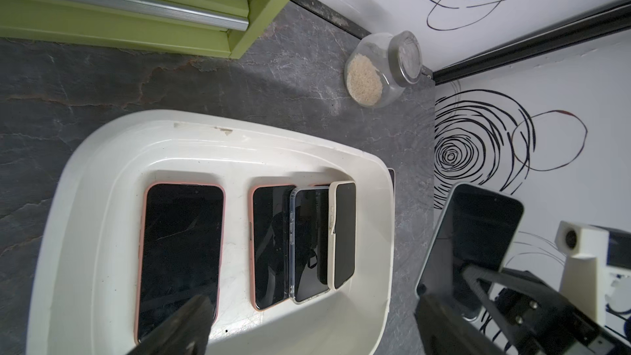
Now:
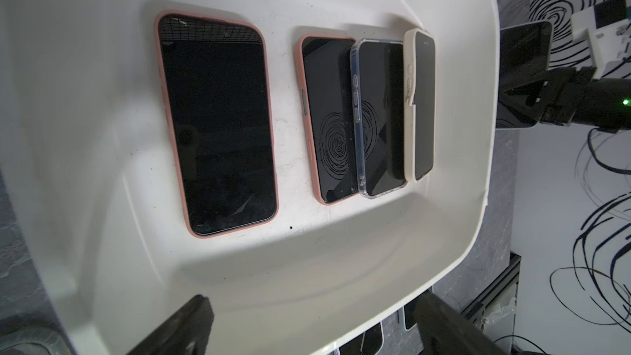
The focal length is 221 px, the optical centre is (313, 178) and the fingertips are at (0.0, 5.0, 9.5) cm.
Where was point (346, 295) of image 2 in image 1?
out of view
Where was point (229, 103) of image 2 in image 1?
[190, 236]
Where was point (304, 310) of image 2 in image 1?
out of view
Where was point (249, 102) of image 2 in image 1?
[206, 235]
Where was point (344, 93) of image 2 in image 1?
[283, 223]
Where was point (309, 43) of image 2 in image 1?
[259, 190]
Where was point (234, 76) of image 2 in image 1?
[198, 218]
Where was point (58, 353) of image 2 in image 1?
out of view
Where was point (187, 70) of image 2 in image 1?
[162, 218]
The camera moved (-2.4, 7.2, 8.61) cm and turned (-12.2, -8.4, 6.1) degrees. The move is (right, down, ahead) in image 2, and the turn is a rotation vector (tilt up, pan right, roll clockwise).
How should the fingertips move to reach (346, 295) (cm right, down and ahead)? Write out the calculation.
Same point in image 1: out of view, so can't triangulate
Estimated depth ≈ 20.2 cm
Right of the camera ≈ 3.0 cm
Down from the camera ≈ 10.0 cm
From the fingertips = (right, down, depth) − fingertips = (3.0, 10.0, 20.2) − (0.0, 5.0, 9.5) = (3.0, 5.0, 10.7) cm
Between the fingers? no
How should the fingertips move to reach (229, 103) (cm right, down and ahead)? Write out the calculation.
Same point in image 1: (190, 236)
Lens distortion: small, but non-square pixels can throw off triangulation
Estimated depth ≈ 17.1 cm
Right of the camera ≈ -6.5 cm
Down from the camera ≈ -5.5 cm
From the fingertips = (right, down, depth) − fingertips = (-6.5, -5.5, 17.1) − (0.0, 5.0, 9.5) = (-6.5, -10.5, 7.6) cm
Between the fingers? no
